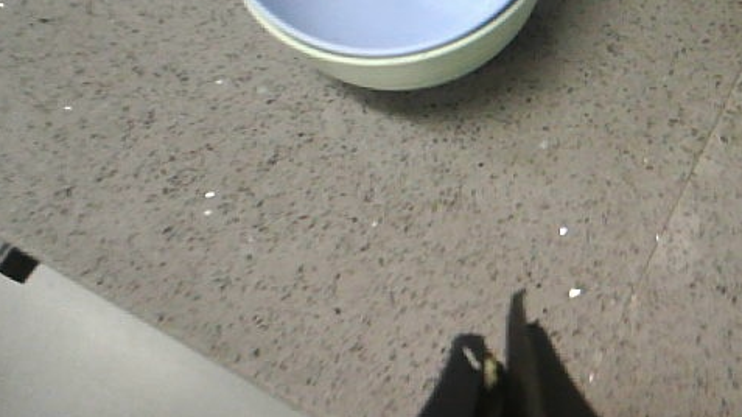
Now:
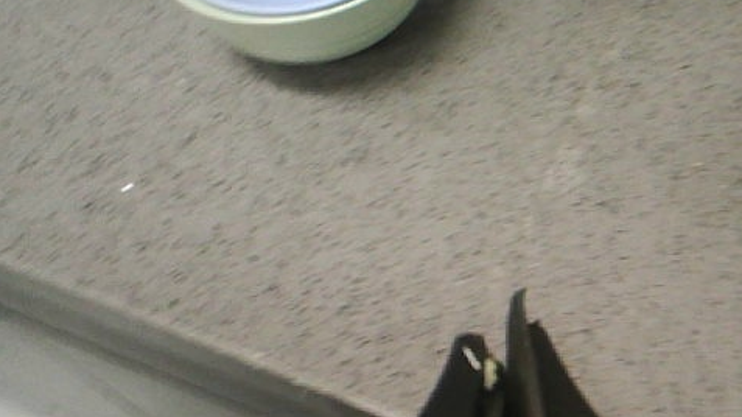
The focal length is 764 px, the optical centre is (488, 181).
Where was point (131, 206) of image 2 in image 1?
[212, 234]
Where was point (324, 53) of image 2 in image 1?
[419, 84]
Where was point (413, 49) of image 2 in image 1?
[515, 70]
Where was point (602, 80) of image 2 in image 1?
[729, 129]
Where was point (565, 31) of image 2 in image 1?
[691, 62]
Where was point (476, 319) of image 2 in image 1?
hidden
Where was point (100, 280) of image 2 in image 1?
[176, 323]
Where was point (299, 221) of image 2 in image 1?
[384, 274]
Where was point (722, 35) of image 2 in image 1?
out of view
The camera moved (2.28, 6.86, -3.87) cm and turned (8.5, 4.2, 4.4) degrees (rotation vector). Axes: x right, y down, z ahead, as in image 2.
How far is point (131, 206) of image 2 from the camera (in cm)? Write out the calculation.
Same point in image 1: (212, 234)
Lens distortion: small
With the camera's turn undone = (212, 234) rotated by (-8.5, -4.2, -4.4) degrees = (149, 378)
Shift in y = 378 - 206 = 172 px
Pixels from centre = 378 - 181 = 197 px
Depth = (focal length · move down - pixels from centre · move ahead) / shift = (764 · 6.86 - 197 · (-3.87)) / 172 = (5241.04 - (-762.39)) / 172 = 6003.43 / 172 = 34.9 cm
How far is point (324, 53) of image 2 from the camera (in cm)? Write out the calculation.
Same point in image 1: (419, 84)
Lens distortion: small
With the camera's turn undone = (419, 84) rotated by (-8.5, -4.2, -4.4) degrees = (360, 205)
Shift in y = 205 - 53 = 152 px
Pixels from centre = 205 - 181 = 24 px
Depth = (focal length · move down - pixels from centre · move ahead) / shift = (764 · 6.86 - 24 · (-3.87)) / 152 = (5241.04 - (-92.88)) / 152 = 5333.92 / 152 = 35.1 cm
